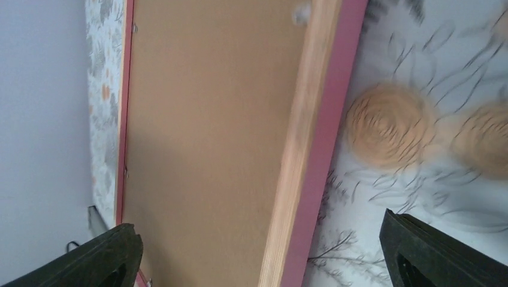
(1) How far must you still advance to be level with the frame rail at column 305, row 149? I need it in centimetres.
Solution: 3.9
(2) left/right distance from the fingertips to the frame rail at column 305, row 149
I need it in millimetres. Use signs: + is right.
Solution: 21
